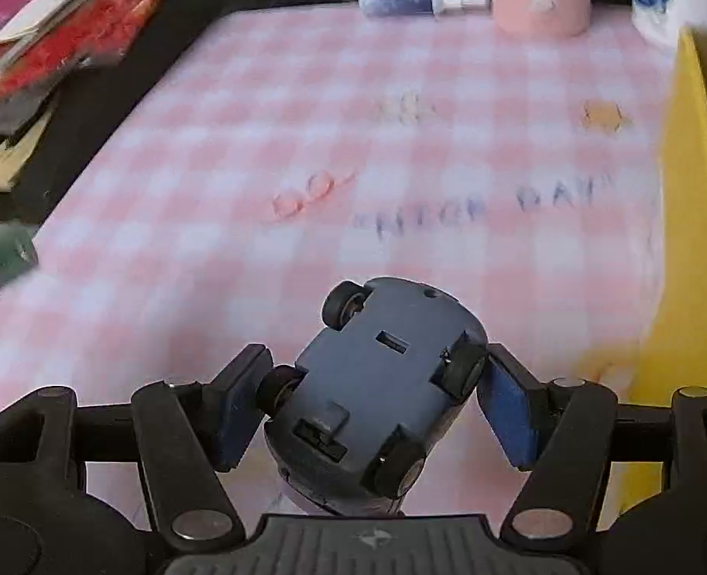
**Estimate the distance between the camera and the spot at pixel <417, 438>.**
4.5 inches

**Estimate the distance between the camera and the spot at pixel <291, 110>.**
16.4 inches

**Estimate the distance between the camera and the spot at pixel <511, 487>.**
8.8 inches

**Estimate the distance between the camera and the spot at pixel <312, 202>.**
13.7 inches

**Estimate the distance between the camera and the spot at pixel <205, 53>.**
20.1 inches

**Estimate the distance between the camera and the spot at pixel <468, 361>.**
4.8 inches

